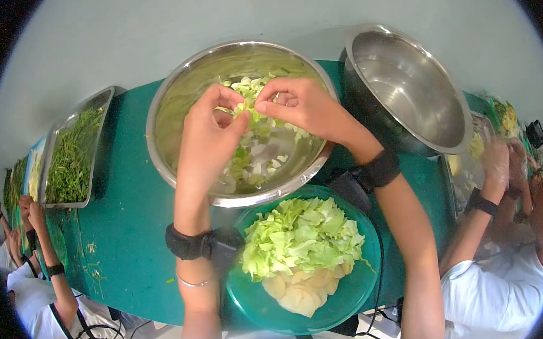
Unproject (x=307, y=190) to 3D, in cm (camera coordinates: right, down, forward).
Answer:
(5.2, 2.9, 27.5)

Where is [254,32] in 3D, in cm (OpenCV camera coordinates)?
(-4.4, -33.2, 38.3)

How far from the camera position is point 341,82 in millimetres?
292

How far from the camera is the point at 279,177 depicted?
32.6cm

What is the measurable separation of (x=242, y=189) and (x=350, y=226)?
0.182 metres

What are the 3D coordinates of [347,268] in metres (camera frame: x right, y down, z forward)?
(0.131, 0.172, 0.287)

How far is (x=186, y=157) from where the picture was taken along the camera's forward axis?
7.03 inches

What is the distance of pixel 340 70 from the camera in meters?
0.297

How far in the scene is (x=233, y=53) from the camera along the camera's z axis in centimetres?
31.0

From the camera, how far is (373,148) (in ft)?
0.672

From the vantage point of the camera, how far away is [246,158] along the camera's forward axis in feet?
1.098

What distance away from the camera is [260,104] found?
0.763 feet

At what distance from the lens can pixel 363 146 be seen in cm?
20.4
